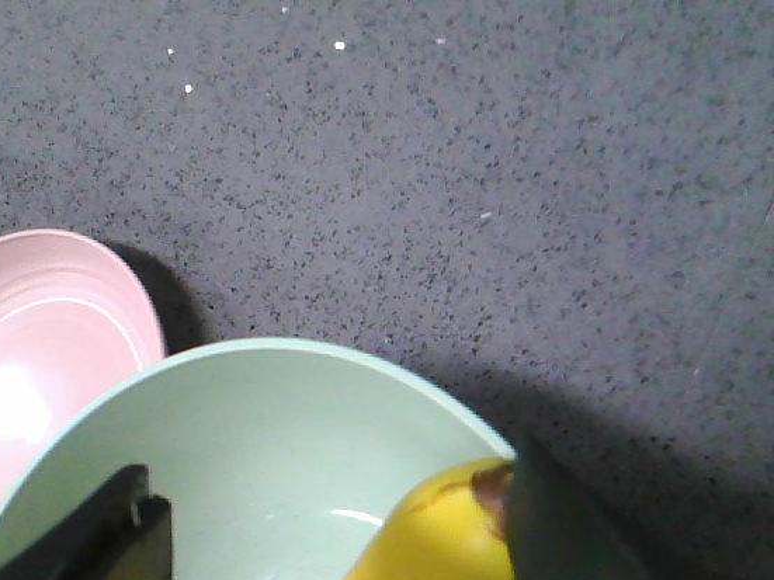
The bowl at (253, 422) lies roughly 4.6in from the fingertips.
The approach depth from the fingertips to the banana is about 0.8in.
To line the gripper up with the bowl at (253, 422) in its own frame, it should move 1.0in left and 1.6in down.
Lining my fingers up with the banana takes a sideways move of 0.9in right.
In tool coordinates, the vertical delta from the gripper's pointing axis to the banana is 1.2in down.
